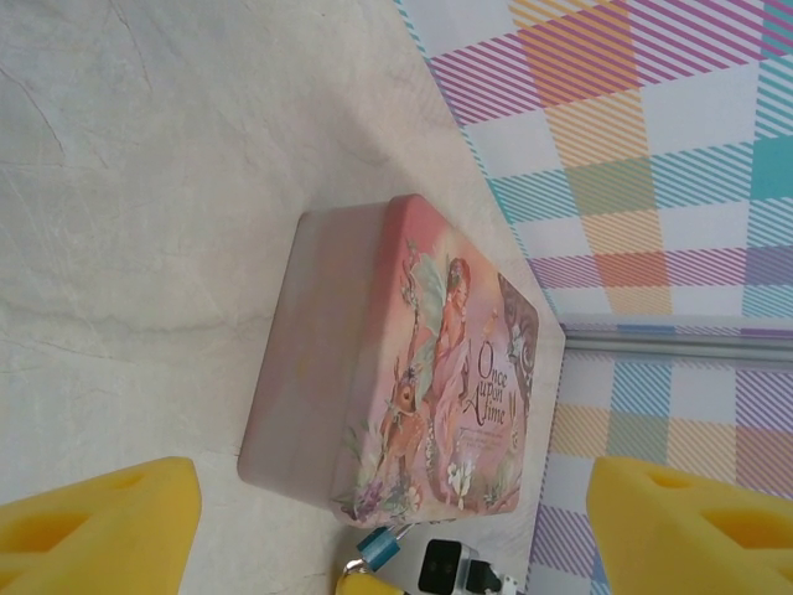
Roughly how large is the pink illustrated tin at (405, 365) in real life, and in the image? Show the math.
Actual span: about 17.6 cm
Edge pixels: (367, 525), (442, 217)
Span in the image = sqrt((442 - 367)^2 + (525 - 217)^2) = 317 px
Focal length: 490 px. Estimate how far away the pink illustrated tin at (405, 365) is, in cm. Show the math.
Distance from the camera = focal length * actual span / span in the image = 490 * 17.6 / 317 = 27.2 cm
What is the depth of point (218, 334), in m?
0.27
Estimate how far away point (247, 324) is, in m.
0.28
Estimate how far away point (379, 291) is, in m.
0.26
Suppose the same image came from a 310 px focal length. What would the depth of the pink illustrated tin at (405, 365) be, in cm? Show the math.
Distance from the camera = focal length * actual span / span in the image = 310 * 17.6 / 317 = 17.2 cm
